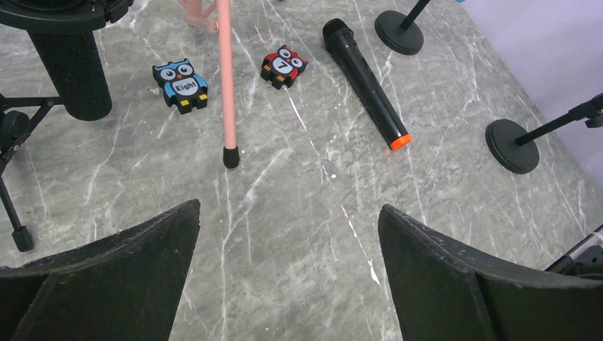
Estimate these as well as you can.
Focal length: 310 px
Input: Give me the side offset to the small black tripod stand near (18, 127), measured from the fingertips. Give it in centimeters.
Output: 23.8 centimeters left
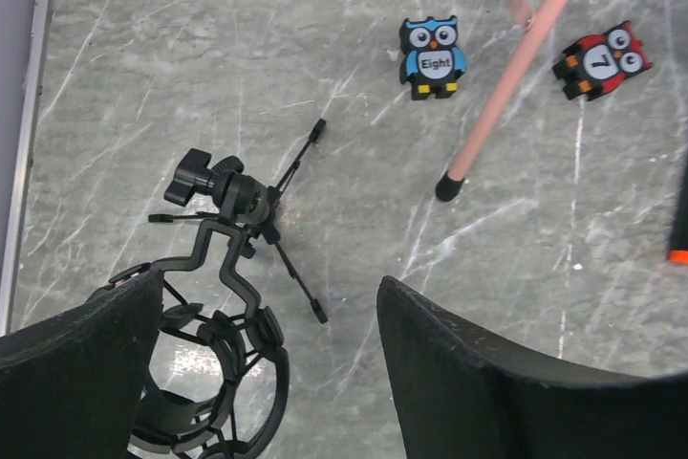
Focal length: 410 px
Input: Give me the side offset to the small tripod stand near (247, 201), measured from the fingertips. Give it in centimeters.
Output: 1.0 centimeters left
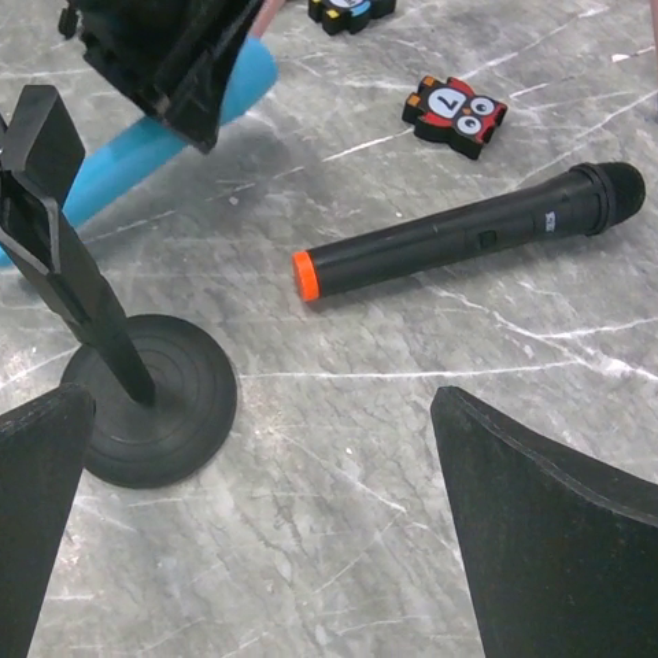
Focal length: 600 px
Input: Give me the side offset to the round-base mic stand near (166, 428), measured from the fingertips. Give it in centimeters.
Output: 6.3 centimeters left
